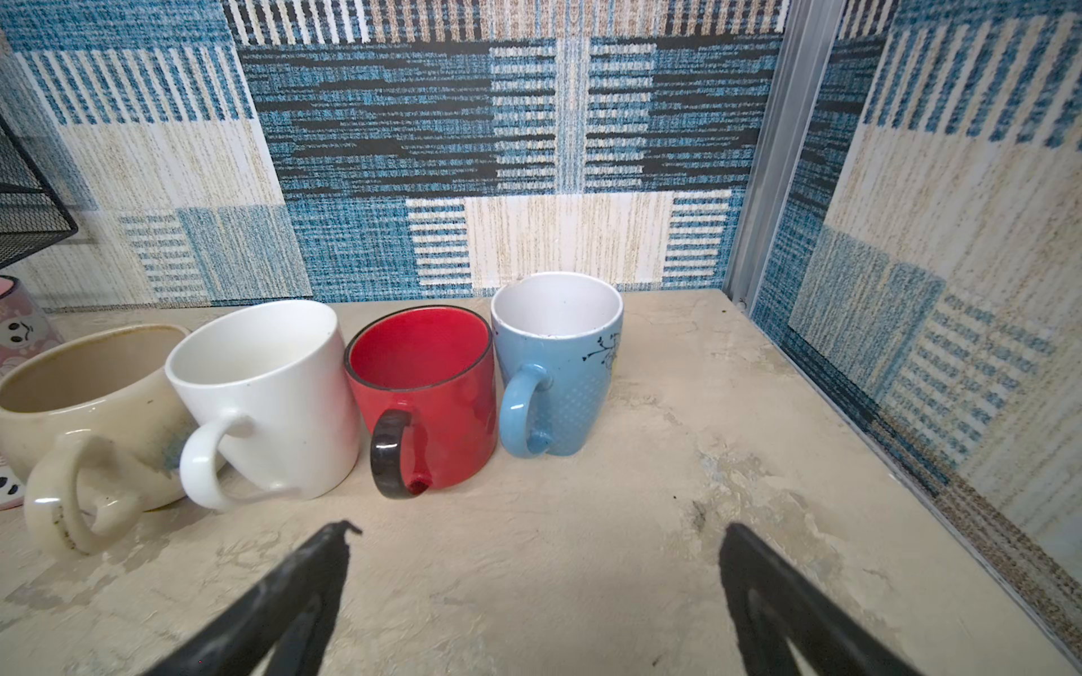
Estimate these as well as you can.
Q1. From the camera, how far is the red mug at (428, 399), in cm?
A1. 20.2

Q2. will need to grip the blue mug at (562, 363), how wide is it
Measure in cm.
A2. 6.8

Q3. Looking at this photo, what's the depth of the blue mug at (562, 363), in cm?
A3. 21.0

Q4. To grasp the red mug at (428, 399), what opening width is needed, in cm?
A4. 7.5

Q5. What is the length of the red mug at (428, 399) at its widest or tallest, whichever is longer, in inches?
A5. 4.5

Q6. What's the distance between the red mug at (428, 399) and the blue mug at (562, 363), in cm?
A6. 7.4

